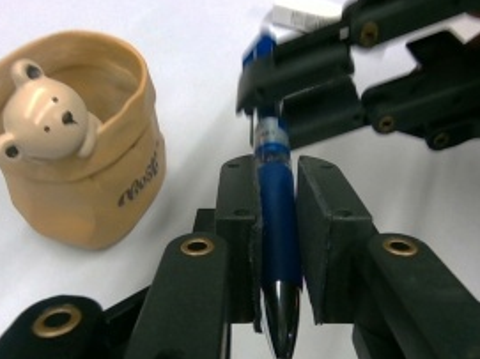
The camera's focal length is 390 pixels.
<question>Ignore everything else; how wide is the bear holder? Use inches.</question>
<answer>3.0</answer>
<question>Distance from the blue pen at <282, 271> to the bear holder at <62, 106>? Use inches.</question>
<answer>3.8</answer>
